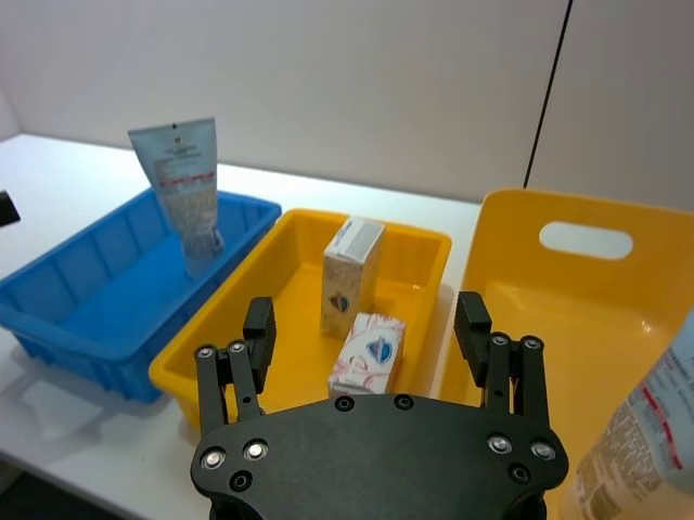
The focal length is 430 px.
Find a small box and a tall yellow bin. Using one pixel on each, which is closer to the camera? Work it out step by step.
Small box: pixel (352, 254), depth: about 33.4 cm
Tall yellow bin: pixel (605, 316), depth: about 41.1 cm
Depths: 33.4 < 41.1
Closer to the camera: small box
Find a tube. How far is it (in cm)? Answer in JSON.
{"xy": [177, 154], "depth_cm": 38.5}
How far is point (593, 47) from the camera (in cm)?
42.9
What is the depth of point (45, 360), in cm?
38.5
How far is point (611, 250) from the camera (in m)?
0.497
